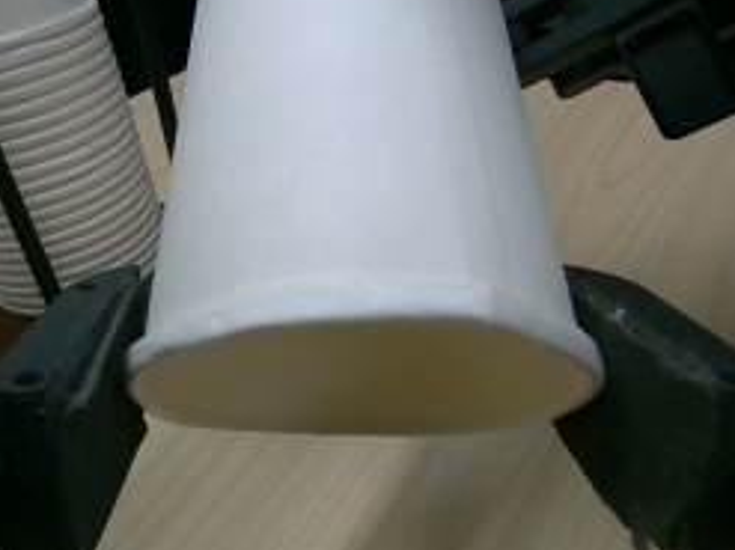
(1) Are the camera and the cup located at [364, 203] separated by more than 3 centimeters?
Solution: yep
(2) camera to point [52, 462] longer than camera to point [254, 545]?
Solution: nope
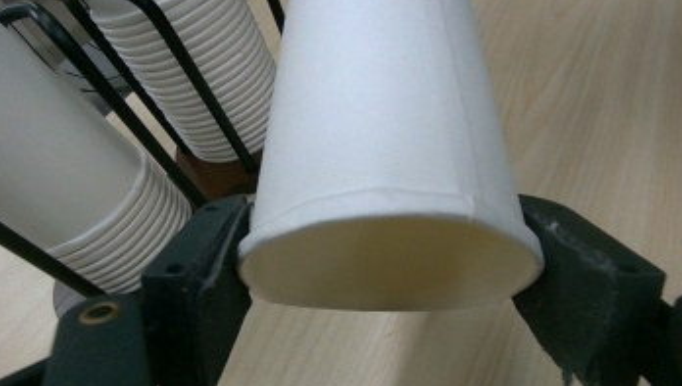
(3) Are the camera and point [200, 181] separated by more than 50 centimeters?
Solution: nope
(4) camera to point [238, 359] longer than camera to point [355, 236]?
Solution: yep
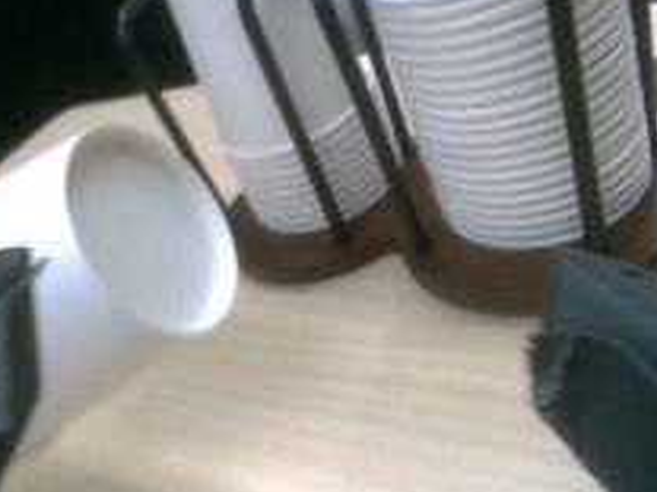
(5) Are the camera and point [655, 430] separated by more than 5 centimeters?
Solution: yep
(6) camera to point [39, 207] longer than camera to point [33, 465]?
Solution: nope
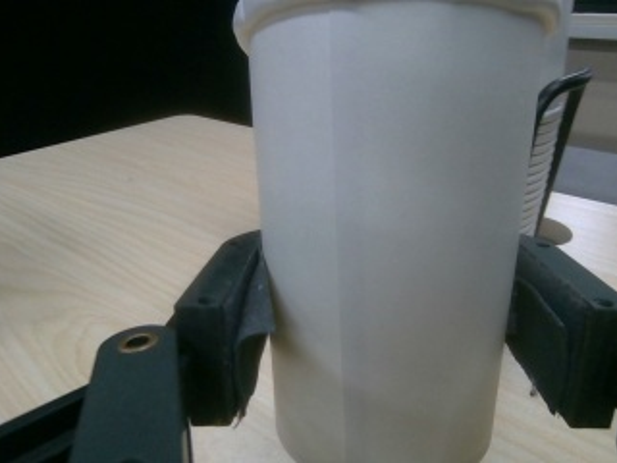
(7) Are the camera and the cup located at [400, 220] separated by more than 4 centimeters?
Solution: yep
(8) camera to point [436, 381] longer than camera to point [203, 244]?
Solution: nope
